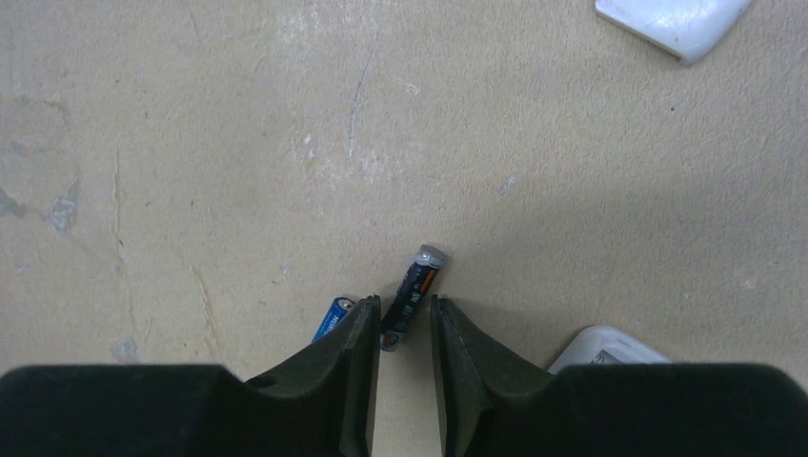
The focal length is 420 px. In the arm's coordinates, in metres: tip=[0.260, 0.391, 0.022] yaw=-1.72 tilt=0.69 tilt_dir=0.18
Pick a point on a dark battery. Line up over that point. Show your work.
Dark battery: at (430, 259)
Where the gripper would land: (406, 306)
Offset right in the picture ≈ 0.008 m
Offset up in the picture ≈ 0.018 m
Picture right, in the arm's axes = (cos(yaw), sin(yaw)) = (cos(-1.72), sin(-1.72)) = (-0.149, -0.989)
Picture up, in the arm's axes = (-sin(yaw), cos(yaw)) = (0.989, -0.149)
Move = offset right × picture right + offset up × picture up = 0.008 × (-0.149, -0.989) + 0.018 × (0.989, -0.149) = (0.017, -0.011) m
New position = tip + move = (0.260, 0.391) + (0.017, -0.011) = (0.277, 0.380) m
Distance to move = √(0.017² + (-0.011)²) = 0.02025 m
Already lined up (within 0.02 m)? 0.02025 ≥ 0.02, so no
